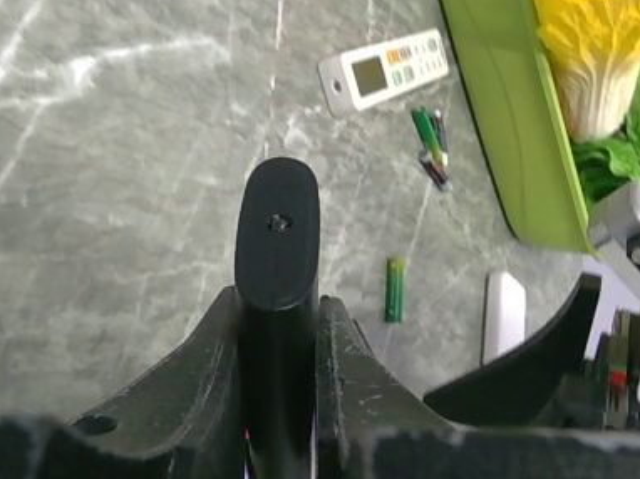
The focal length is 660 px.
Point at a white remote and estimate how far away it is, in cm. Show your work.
Location: (386, 71)
Edges: (376, 43), (393, 98)
Size in the image = √((393 − 376)² + (98 − 43)²) = 58 px
Actual size ≈ 3.6 cm
Distance = focal length × actual size / size in the image = 660 × 3.6 / 58 = 41.0 cm
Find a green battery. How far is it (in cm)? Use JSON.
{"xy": [397, 288], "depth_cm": 43.0}
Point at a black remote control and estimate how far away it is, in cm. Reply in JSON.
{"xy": [278, 242], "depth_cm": 11.2}
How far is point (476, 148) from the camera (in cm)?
58.2
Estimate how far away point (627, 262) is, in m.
0.251
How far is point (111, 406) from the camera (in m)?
0.083
